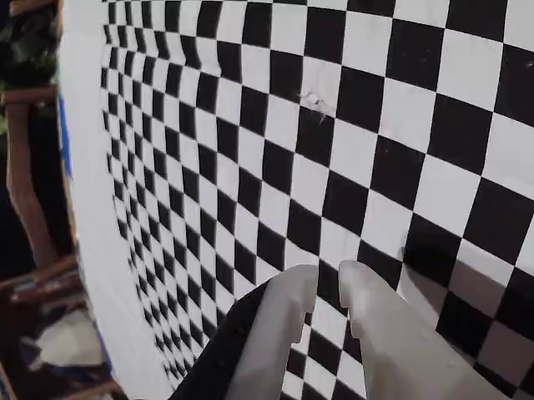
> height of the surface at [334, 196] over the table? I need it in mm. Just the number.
0
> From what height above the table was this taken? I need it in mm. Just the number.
118
